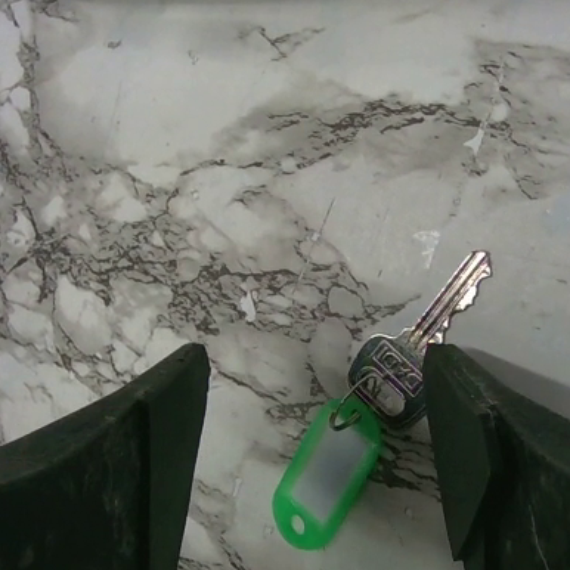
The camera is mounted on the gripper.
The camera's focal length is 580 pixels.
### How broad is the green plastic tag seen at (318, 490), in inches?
0.9 inches

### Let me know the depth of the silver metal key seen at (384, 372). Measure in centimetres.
16.2 centimetres

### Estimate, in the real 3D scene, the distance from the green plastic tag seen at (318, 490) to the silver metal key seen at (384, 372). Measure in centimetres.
3.8 centimetres

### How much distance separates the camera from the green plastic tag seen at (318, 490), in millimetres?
163 millimetres

